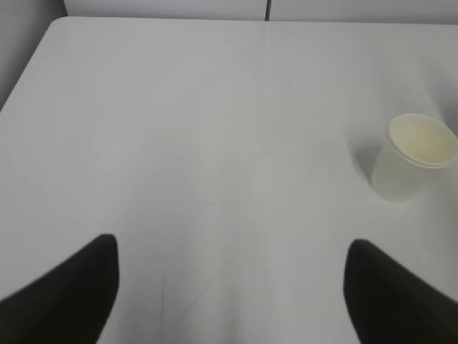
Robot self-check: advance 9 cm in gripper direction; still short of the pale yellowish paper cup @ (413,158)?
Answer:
yes
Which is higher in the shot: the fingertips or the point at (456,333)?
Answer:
In the shot, the fingertips appear higher than the point at (456,333).
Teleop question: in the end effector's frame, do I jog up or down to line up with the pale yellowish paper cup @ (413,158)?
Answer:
You'd move down.
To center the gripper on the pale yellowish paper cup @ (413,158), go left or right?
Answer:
Going by the photo, right.
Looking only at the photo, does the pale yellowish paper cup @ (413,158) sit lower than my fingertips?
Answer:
No.
